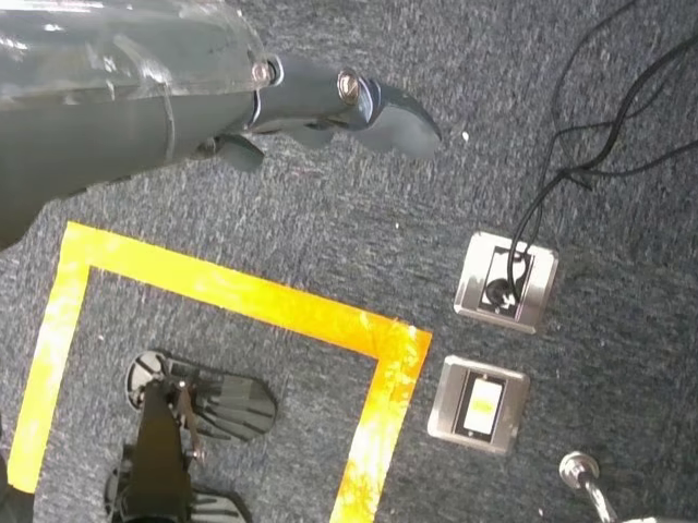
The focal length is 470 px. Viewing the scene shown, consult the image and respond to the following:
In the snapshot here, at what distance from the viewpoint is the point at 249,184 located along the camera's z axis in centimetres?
68.4

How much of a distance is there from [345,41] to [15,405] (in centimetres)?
77.7

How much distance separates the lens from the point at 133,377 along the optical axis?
2.280 feet

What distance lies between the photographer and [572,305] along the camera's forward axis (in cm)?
63.9

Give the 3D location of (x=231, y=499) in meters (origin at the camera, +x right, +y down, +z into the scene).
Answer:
(-0.175, 0.355, 0.690)

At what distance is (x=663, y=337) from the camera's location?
62.7 cm

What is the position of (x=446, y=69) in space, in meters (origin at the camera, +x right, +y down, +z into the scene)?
(0.134, -0.266, 0.654)

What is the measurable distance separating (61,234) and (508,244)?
0.676 metres

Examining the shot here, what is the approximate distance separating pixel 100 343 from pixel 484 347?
1.896 ft

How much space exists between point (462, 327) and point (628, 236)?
0.243 metres

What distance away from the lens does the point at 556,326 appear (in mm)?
641

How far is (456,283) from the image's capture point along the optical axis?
65.5cm

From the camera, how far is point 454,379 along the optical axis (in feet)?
2.152

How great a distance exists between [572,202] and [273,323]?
0.442m

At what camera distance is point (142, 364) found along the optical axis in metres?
0.696

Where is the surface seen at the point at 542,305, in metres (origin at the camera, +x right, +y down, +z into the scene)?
(0.256, 0.059, 0.641)

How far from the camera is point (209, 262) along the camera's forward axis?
693 millimetres

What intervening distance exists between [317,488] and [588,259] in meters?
0.493
